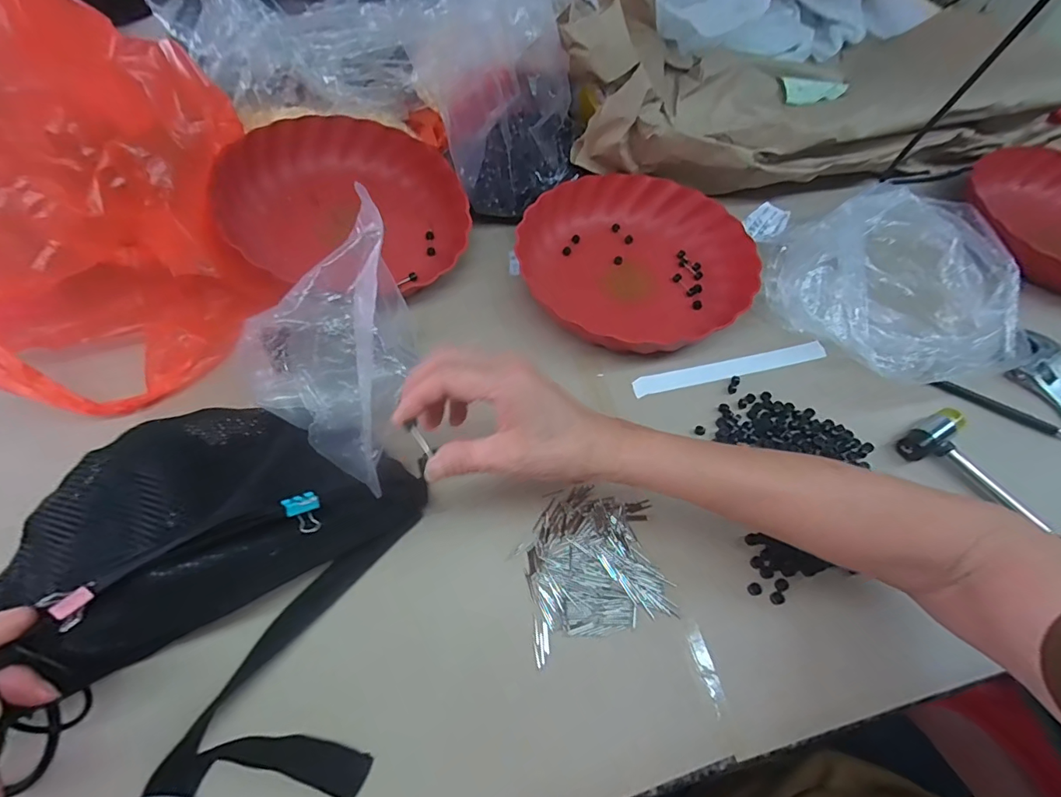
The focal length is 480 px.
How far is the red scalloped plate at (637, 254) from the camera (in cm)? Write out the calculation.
Endpoints: (517, 260), (762, 262)
Actual size ~ 26.4 cm
Size in the image = sqrt((762 - 517)**2 + (262 - 260)**2) = 245 px
Distance = focal length * actual size / size in the image = 480 * 26.4 / 245 = 51.7 cm
